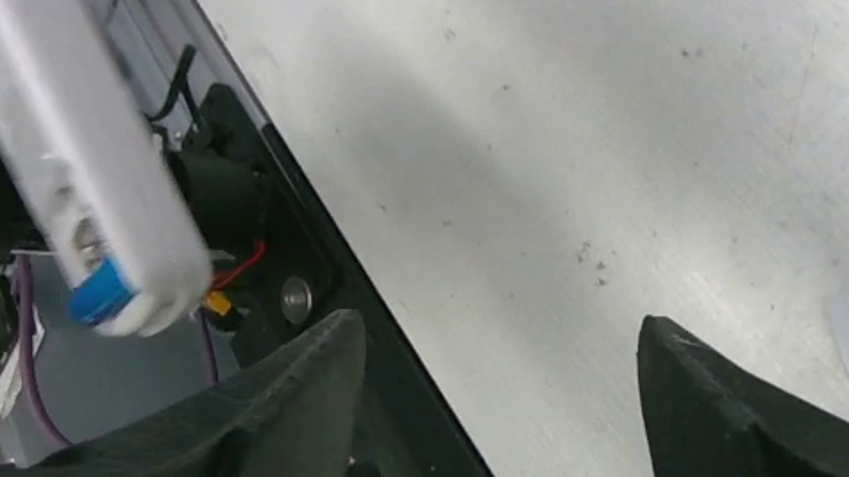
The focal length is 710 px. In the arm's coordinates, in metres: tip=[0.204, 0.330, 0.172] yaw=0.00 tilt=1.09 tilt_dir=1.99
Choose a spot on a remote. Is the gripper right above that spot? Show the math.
Remote: pixel (68, 111)
Going straight down, the gripper lands at: (757, 316)
Offset right in the image ≈ -0.047 m
Offset up in the image ≈ 0.040 m
Image right, in the arm's axes = (cos(yaw), sin(yaw)) = (cos(0.00), sin(0.00)) = (1.000, 0.000)
Image up, in the arm's axes = (-sin(yaw), cos(yaw)) = (0.000, 1.000)
Move = offset right × image right + offset up × image up = -0.047 × (1.000, 0.000) + 0.040 × (0.000, 1.000) = (-0.047, 0.040) m
Target = tip + move = (0.204, 0.330) + (-0.047, 0.040) = (0.157, 0.370) m
Distance to move = √((-0.047)² + 0.040²) = 0.062 m
Lined up (within 0.02 m)? 0.062 ≥ 0.02, so no
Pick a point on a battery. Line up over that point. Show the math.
Battery: pixel (100, 293)
Going straight down, the gripper lands at: (757, 316)
Offset right in the image ≈ -0.069 m
Offset up in the image ≈ 0.007 m
Image right, in the arm's axes = (cos(yaw), sin(yaw)) = (cos(0.00), sin(0.00)) = (1.000, 0.000)
Image up, in the arm's axes = (-sin(yaw), cos(yaw)) = (0.000, 1.000)
Move = offset right × image right + offset up × image up = -0.069 × (1.000, 0.000) + 0.007 × (0.000, 1.000) = (-0.069, 0.007) m
Target = tip + move = (0.204, 0.330) + (-0.069, 0.007) = (0.135, 0.337) m
Distance to move = √((-0.069)² + 0.007²) = 0.069 m
Lined up to begin with (within 0.02 m)? 0.069 ≥ 0.02, so no
